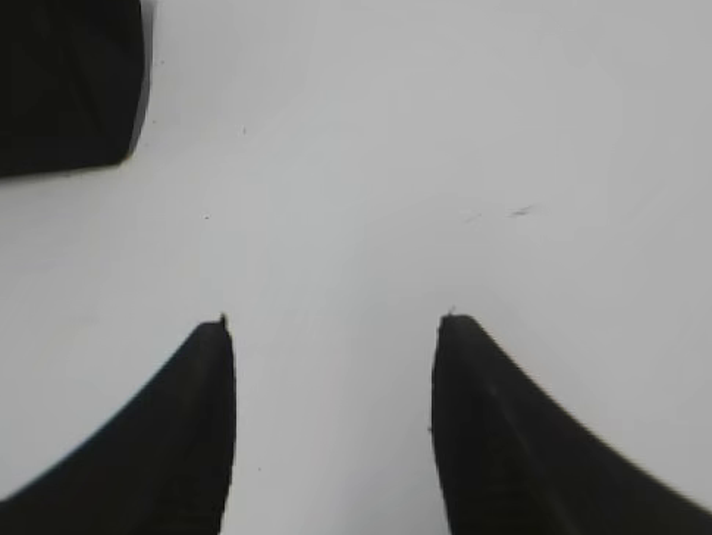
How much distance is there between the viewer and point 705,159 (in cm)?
38.3

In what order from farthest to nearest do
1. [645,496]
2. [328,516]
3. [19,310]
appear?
[19,310], [328,516], [645,496]

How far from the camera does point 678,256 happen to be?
355 mm

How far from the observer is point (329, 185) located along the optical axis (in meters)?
0.386

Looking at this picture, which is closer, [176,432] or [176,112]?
[176,432]

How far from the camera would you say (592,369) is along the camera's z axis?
1.082 feet

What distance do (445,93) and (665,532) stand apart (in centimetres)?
37.1

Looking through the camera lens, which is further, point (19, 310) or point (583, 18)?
point (583, 18)

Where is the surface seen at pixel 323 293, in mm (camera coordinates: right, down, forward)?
(-16, 13, 355)

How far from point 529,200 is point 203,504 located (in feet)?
1.008

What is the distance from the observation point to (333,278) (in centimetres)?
35.9

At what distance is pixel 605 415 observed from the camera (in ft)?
1.048

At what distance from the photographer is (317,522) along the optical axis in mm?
304

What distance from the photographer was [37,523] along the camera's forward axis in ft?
0.220

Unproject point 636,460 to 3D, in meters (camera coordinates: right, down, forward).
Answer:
(0.117, 0.080, 0.309)

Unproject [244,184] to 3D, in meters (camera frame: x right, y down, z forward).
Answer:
(-0.061, -0.045, 0.389)

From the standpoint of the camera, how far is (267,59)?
17.14 inches

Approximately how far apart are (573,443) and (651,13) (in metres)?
0.425

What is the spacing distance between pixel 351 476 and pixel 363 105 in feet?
0.687

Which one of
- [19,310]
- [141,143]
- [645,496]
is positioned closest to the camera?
[645,496]

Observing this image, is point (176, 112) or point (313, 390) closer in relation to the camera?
point (313, 390)

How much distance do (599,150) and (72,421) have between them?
29.7cm

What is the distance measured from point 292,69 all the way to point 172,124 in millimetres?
79
